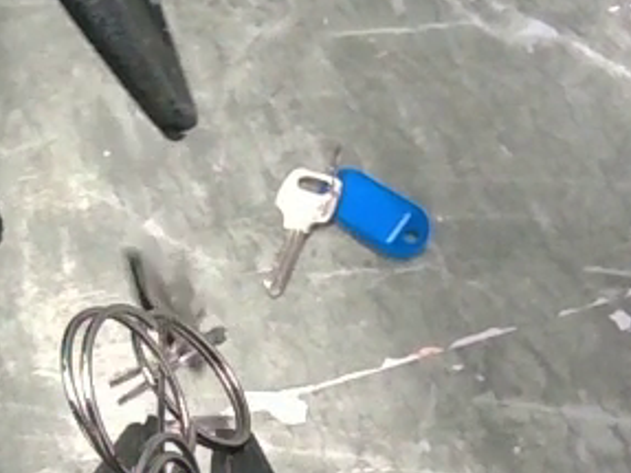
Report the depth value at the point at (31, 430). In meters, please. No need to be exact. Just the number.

0.37

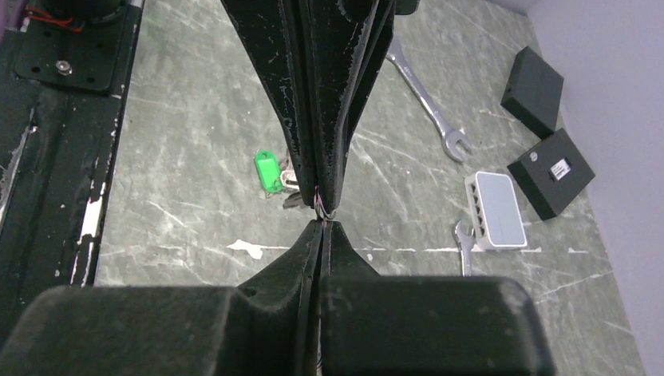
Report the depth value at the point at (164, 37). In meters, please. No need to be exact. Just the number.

0.38

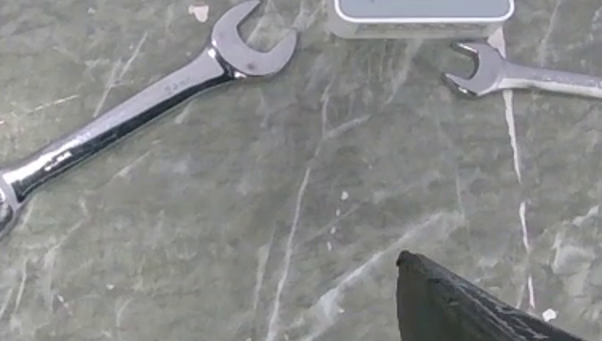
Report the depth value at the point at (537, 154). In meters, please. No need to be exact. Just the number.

0.41

